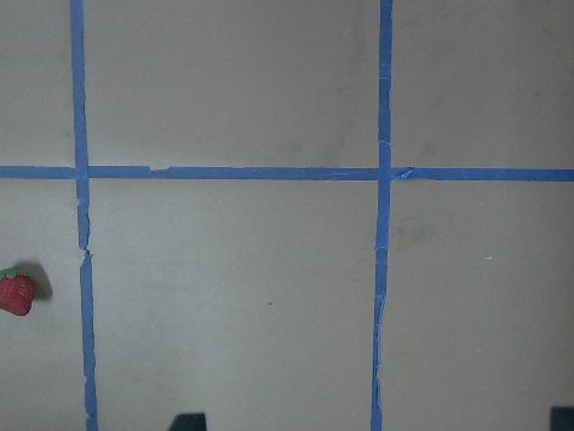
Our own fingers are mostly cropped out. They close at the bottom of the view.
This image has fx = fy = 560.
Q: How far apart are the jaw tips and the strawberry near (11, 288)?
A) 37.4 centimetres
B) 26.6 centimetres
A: A
